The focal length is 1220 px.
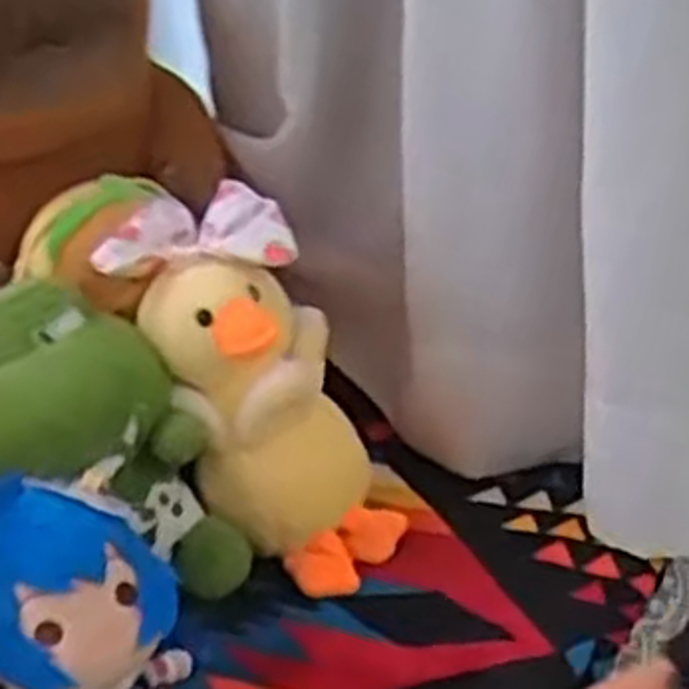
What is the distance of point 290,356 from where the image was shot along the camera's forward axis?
0.76 metres

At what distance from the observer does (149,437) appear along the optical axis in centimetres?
71.6

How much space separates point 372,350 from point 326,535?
0.18m

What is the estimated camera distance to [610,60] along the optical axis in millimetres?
588

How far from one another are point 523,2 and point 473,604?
36.2cm

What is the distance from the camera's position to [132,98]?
2.740 feet

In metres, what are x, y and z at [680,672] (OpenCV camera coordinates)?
(0.112, 0.110, 0.395)

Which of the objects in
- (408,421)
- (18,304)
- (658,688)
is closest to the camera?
(658,688)

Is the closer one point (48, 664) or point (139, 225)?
point (48, 664)

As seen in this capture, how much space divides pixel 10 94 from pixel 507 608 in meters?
0.42

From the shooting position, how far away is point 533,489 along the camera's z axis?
2.775 feet

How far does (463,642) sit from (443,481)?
15.9 centimetres

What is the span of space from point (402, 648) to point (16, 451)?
0.25 meters

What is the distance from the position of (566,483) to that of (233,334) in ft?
0.86

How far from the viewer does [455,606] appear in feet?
2.48

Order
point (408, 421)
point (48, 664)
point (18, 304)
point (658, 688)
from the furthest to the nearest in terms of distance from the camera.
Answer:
point (408, 421), point (18, 304), point (48, 664), point (658, 688)

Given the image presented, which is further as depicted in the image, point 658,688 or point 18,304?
point 18,304

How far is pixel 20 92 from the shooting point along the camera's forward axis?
0.75m

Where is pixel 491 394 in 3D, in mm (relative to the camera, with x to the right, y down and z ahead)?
(98, 33, 816)

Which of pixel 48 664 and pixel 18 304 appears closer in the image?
pixel 48 664

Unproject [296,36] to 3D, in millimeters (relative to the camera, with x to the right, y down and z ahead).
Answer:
(-27, -182, 762)

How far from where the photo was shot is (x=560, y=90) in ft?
2.48

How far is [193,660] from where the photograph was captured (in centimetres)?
72.7
